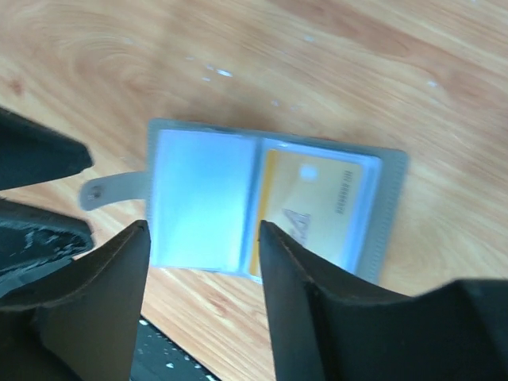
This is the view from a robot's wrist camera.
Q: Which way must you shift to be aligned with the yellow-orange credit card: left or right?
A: right
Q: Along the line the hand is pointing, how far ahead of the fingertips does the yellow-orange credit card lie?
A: 4.3 cm
